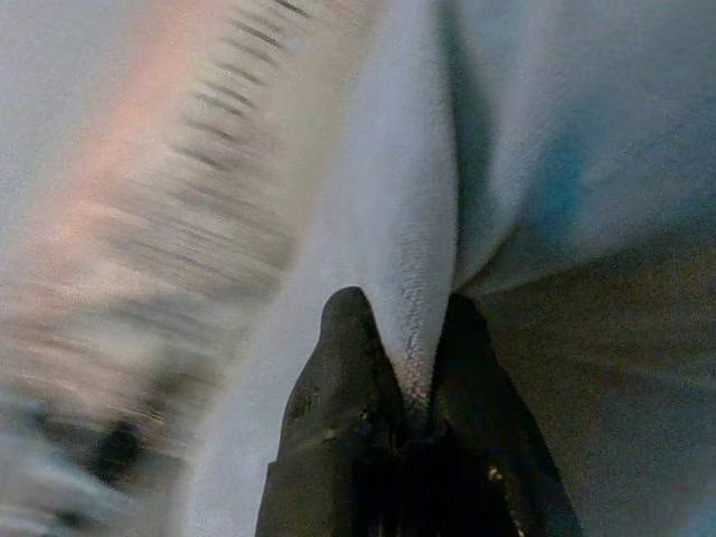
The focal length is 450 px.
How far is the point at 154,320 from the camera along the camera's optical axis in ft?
2.19

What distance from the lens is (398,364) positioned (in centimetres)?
6.5

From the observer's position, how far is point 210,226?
670 mm

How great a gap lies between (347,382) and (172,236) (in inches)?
26.50

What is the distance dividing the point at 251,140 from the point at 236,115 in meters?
0.05

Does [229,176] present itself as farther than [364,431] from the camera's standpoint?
Yes

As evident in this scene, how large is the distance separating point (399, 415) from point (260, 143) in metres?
0.67

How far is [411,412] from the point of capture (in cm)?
6.3

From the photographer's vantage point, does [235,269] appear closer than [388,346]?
No

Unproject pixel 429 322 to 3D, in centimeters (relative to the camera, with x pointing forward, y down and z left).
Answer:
(6.7, 0.9, -1.0)

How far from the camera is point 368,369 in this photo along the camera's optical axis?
63 millimetres

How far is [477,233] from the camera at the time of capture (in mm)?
73

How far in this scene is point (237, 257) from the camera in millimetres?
664

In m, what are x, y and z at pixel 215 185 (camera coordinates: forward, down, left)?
(0.675, -0.118, 0.213)

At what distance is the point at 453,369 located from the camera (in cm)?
6.4

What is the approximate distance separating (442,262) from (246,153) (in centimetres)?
65.4

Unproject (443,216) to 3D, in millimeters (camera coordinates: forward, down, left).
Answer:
(70, -7, -13)

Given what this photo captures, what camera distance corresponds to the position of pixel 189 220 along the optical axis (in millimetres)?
673

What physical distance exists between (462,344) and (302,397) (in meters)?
0.03
